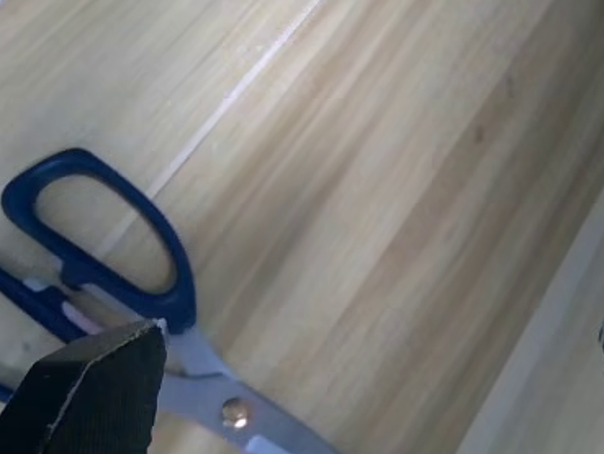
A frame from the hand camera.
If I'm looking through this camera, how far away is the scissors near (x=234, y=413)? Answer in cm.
20.8 cm

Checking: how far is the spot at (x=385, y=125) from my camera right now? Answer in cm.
25.3 cm

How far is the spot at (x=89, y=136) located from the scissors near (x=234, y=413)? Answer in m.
0.117 m

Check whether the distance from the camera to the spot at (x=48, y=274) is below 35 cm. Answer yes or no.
yes

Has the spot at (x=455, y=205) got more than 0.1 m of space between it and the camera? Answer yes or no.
yes

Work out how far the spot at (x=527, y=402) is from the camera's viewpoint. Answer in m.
0.213 m

